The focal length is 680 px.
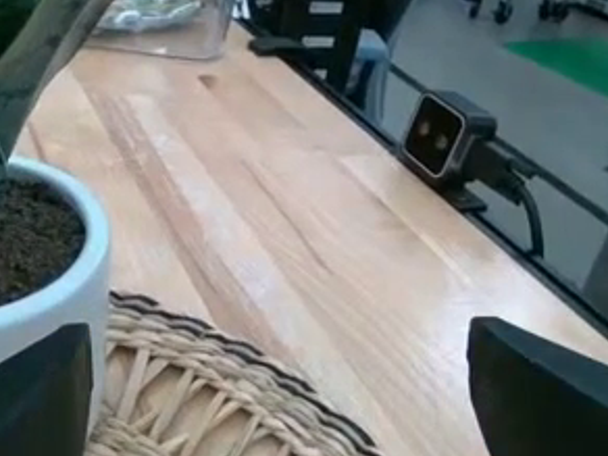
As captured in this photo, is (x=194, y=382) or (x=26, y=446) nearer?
(x=26, y=446)

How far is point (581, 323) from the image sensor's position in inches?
14.02

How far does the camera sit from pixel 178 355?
0.266 metres

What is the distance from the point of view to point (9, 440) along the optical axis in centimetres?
7.0

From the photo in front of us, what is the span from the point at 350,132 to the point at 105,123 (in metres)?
0.173

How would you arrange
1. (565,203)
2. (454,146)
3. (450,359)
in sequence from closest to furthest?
(450,359)
(454,146)
(565,203)

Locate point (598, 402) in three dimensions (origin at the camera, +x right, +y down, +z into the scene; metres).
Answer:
(0.032, 0.020, 0.080)

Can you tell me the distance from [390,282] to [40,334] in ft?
0.695

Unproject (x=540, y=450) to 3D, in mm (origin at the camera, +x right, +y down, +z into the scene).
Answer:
(30, 29, 91)

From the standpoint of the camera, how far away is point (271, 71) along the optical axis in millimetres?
558

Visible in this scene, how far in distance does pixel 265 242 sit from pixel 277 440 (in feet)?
0.428

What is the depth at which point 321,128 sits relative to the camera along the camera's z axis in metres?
0.487

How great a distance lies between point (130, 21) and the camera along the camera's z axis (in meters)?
0.576

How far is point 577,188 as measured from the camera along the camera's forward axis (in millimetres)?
2488

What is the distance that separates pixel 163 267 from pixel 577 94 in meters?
3.357

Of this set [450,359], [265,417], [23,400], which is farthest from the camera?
[450,359]

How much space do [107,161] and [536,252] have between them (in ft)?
0.827

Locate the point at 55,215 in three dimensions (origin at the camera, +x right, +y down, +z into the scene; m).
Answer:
(-0.080, -0.004, 0.210)

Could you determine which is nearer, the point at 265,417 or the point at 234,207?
the point at 265,417

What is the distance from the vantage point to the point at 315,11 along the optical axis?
0.848 metres

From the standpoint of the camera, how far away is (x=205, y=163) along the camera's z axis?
0.409 metres

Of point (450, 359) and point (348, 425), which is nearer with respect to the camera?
point (348, 425)

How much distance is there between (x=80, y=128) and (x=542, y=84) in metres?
3.255
